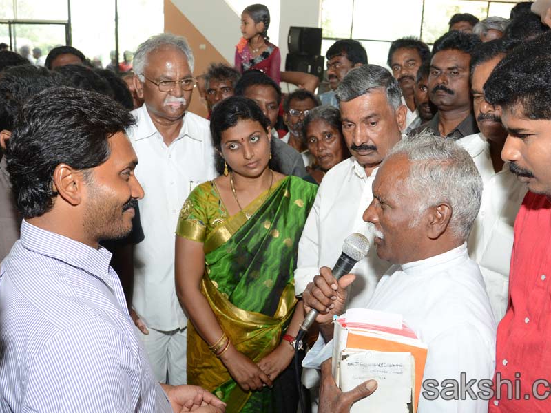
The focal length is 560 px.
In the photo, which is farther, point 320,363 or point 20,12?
point 20,12

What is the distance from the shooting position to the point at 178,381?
2.94m

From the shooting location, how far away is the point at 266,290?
2.61 metres

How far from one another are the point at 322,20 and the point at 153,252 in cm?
938

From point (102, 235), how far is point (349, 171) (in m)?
1.29

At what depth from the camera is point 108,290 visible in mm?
1462

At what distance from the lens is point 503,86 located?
139cm

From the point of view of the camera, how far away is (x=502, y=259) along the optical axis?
1.98m

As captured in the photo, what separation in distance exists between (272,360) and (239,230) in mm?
611

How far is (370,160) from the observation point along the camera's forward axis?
2.35m

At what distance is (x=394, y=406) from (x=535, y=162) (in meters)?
0.67

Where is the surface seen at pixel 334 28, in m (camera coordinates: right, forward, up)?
(1.20, 11.44, 3.61)

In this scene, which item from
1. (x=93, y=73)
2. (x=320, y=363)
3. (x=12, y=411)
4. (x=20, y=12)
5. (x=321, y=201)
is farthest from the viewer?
(x=20, y=12)

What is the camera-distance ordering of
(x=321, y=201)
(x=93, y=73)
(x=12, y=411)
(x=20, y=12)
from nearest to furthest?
(x=12, y=411) → (x=321, y=201) → (x=93, y=73) → (x=20, y=12)

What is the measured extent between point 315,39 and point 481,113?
18.8ft

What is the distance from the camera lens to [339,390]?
1.27m

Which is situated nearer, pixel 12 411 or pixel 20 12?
pixel 12 411

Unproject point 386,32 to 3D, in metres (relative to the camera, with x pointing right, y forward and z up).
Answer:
(2.33, 11.77, 3.66)

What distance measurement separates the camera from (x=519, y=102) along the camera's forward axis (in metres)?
1.36

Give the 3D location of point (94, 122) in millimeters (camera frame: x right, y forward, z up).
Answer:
(-455, 1432, 211)

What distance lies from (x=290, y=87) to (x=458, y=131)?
14.6 feet

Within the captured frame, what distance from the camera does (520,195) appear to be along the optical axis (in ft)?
6.60

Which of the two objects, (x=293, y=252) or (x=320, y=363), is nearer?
(x=320, y=363)
